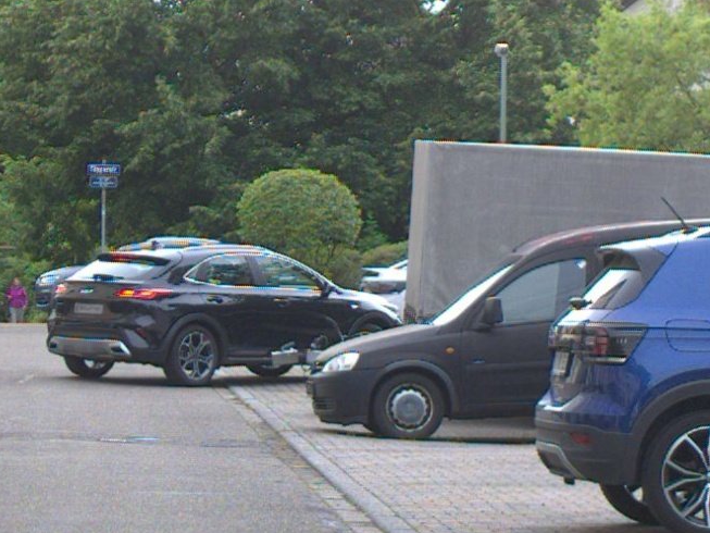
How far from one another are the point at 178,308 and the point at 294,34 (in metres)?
32.5

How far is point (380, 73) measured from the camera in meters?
71.6

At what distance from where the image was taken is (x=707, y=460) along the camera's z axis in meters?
18.5

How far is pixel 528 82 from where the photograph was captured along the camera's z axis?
6964 cm

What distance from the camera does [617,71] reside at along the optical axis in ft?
231

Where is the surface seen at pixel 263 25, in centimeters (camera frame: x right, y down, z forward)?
(-171, -448, 6978)

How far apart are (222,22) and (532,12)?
19.0 feet

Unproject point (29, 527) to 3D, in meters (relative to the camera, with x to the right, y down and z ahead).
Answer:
(-1.70, 1.35, 19.37)

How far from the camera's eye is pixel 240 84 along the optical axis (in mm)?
69909

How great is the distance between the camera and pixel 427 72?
7078 centimetres

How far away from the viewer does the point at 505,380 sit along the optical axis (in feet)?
99.8

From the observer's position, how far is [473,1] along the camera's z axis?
7177 centimetres

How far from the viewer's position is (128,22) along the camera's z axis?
69.2 m

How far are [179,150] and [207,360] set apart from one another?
30721mm

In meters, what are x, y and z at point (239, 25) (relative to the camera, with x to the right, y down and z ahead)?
(-2.14, -4.47, 69.62)
